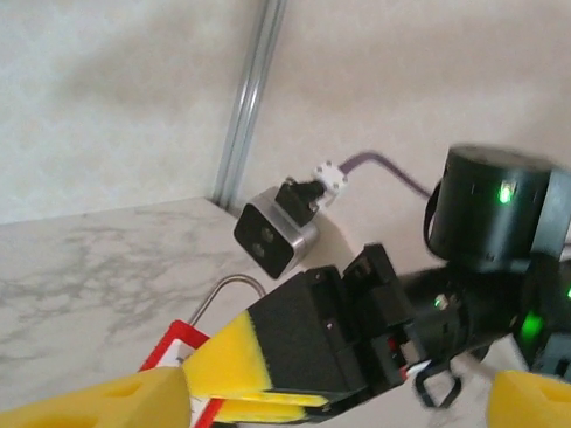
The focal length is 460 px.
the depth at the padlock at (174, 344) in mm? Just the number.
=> 201
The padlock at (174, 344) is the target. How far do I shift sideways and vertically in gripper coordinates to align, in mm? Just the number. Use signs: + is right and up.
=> [-73, -63]
